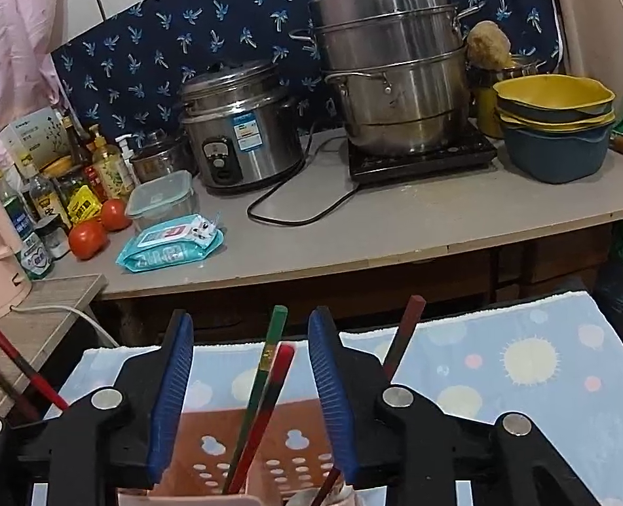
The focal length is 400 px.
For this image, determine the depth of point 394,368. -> It's roughly 214 millimeters from the lens.
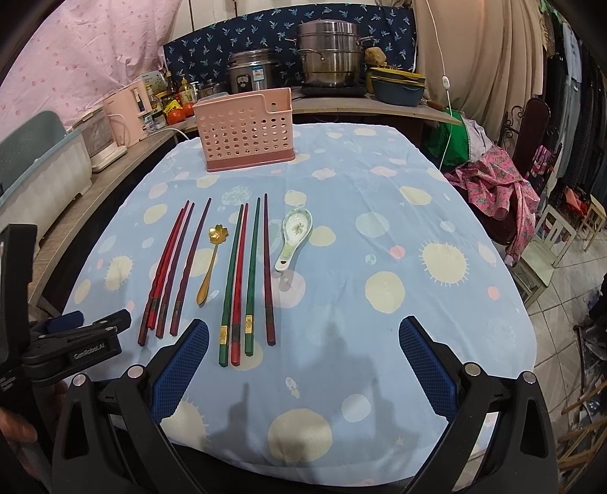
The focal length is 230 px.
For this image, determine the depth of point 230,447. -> It's roughly 136 millimeters from the lens.
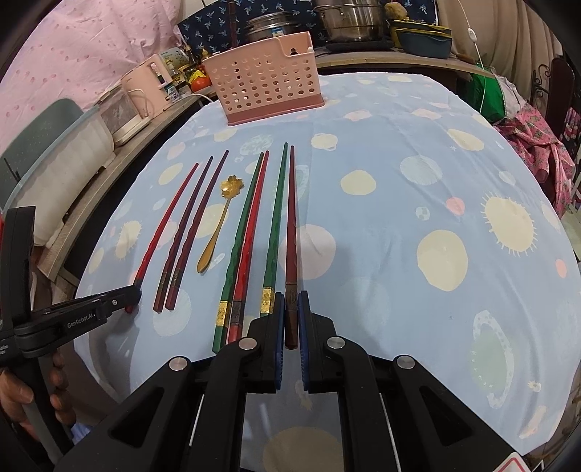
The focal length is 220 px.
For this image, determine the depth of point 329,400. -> It's roughly 105 millimeters from the lens.
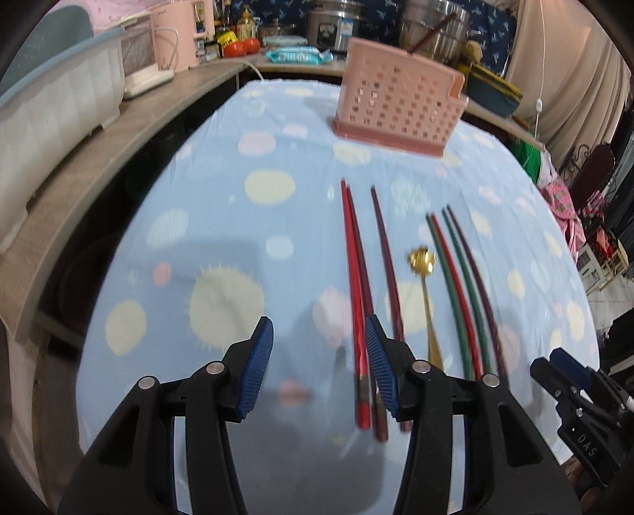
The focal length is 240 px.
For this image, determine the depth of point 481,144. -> It's roughly 417 millimeters from the lens.
